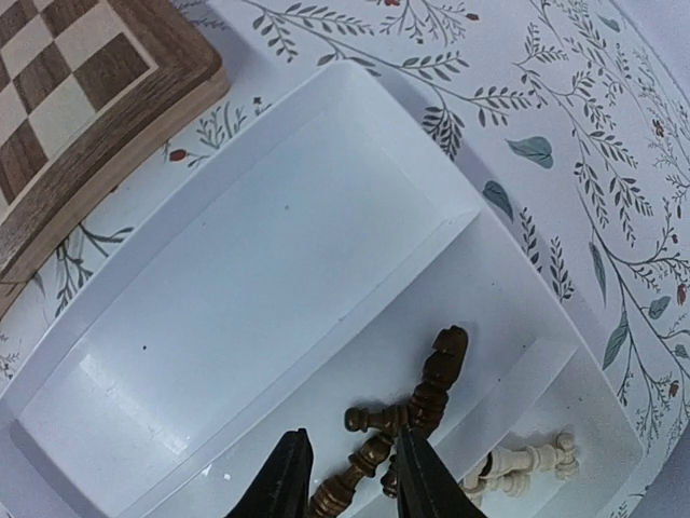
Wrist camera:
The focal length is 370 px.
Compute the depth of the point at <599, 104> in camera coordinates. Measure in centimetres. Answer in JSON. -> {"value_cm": 18.9}
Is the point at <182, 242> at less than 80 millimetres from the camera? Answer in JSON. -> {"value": false}
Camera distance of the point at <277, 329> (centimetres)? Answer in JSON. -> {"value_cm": 15.4}
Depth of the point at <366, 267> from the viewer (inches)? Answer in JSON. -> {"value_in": 6.3}
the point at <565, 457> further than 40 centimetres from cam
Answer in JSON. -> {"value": false}
